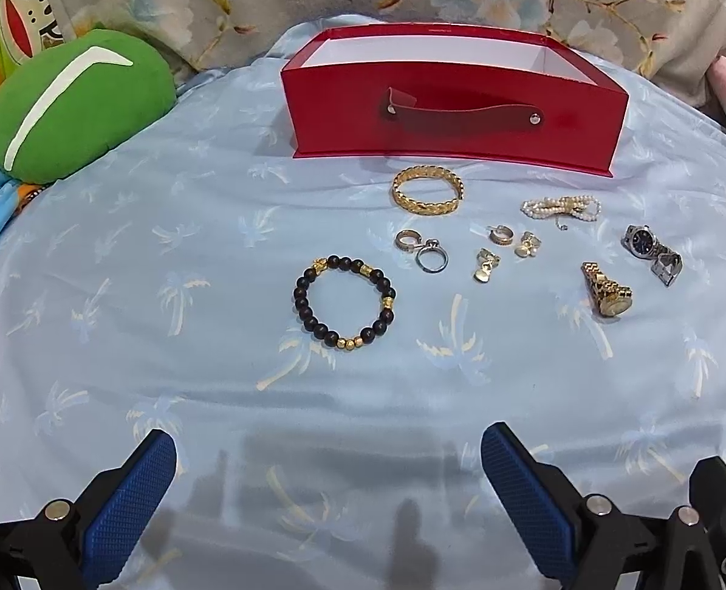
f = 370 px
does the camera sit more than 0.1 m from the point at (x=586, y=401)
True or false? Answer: True.
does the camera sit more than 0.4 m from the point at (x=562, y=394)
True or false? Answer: False.
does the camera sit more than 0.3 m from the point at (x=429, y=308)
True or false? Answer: False.
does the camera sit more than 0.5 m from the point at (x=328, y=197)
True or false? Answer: False.
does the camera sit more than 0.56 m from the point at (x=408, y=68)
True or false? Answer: False.
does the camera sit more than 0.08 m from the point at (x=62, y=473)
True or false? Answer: True.
